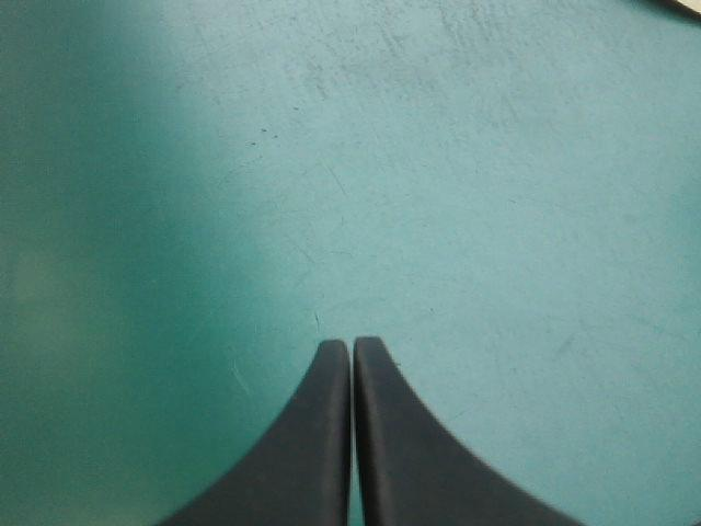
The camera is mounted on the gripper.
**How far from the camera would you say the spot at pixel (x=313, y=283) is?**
about 33.9 cm

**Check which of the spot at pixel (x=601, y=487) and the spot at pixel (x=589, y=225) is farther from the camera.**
the spot at pixel (x=589, y=225)

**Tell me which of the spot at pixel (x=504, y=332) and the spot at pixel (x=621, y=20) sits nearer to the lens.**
the spot at pixel (x=504, y=332)

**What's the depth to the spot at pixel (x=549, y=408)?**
about 30.6 cm

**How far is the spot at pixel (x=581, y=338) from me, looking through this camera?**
about 32.5 cm

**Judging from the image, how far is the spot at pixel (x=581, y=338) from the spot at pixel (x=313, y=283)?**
about 16.4 cm

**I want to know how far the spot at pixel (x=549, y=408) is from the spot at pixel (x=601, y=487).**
about 4.5 cm

